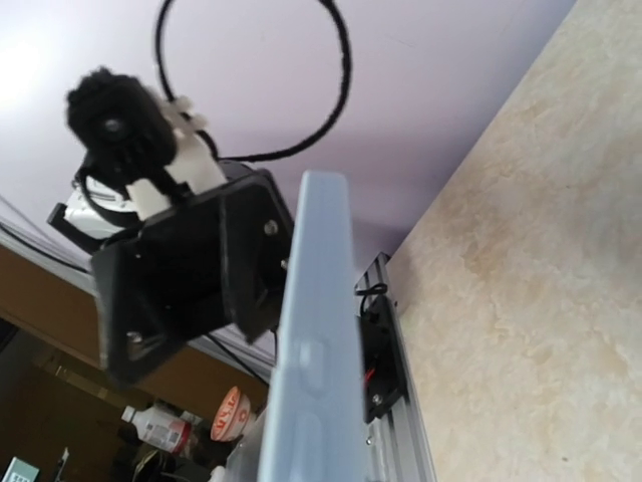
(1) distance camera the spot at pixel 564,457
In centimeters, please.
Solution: 30.6 cm
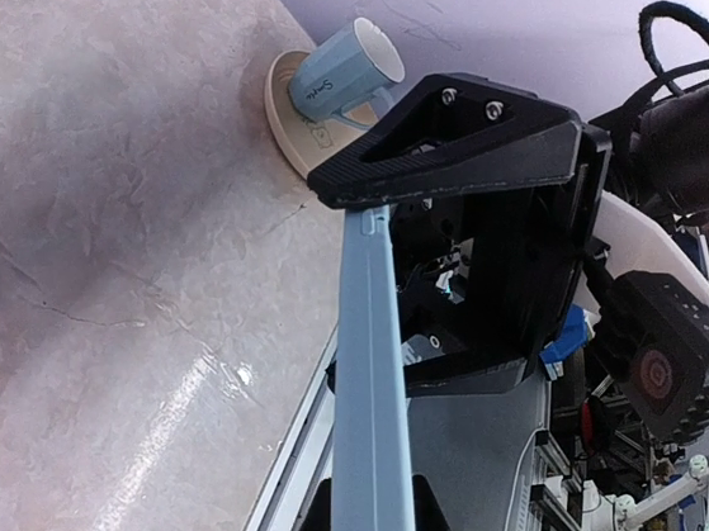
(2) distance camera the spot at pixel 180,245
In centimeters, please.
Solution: 31.7 cm
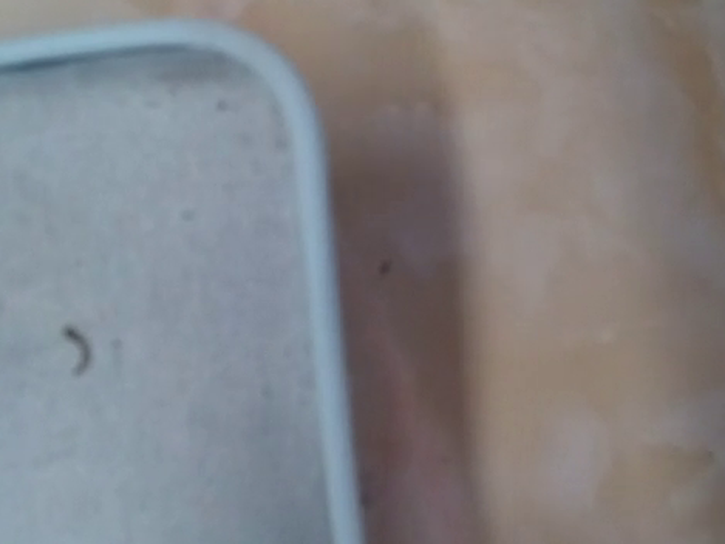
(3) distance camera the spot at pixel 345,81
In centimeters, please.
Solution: 12.5 cm
